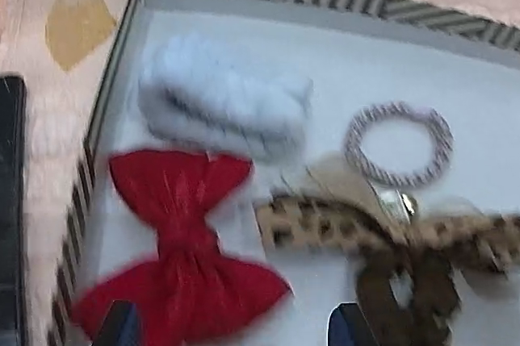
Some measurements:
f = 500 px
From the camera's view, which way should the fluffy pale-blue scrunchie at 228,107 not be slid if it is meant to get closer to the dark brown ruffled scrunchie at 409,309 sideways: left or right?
Left.
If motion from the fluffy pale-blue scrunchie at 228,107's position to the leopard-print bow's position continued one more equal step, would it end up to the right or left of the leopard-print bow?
Right.
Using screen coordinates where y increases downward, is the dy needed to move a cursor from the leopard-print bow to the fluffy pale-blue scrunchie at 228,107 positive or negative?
Negative.
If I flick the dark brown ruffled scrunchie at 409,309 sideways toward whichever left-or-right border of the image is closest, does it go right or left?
Right.
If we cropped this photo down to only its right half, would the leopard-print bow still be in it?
Yes.
